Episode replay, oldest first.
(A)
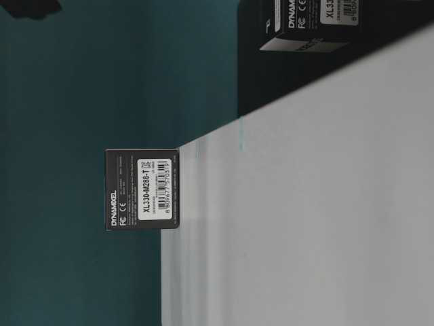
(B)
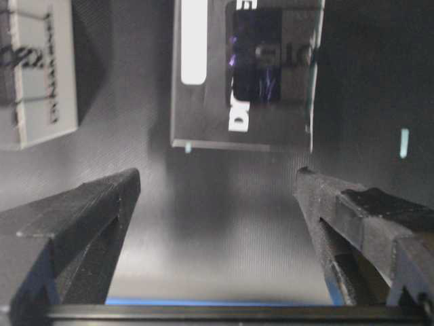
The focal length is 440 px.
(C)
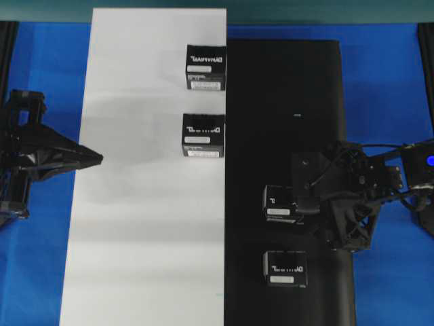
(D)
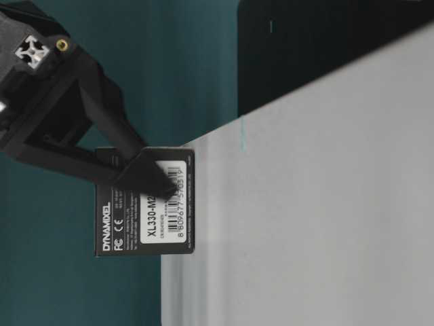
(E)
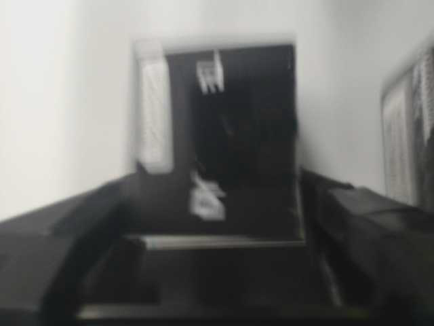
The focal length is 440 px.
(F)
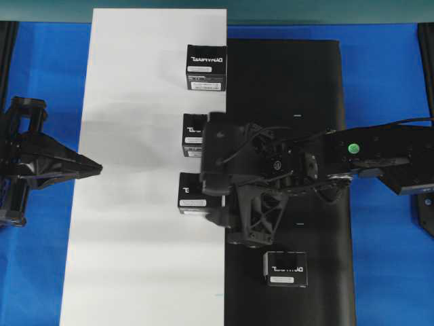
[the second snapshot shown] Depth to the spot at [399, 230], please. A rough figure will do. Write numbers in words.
Ten centimetres
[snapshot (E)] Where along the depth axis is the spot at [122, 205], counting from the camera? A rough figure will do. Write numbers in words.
Eleven centimetres
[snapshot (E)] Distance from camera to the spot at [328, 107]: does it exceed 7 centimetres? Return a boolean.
True
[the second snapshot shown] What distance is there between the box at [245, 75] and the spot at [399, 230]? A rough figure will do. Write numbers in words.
Eleven centimetres
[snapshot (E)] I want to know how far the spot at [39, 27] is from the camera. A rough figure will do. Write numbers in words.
Eighteen centimetres
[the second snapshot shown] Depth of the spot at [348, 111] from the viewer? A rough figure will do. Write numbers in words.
Twenty centimetres
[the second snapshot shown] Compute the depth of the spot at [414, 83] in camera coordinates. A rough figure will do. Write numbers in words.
Nineteen centimetres
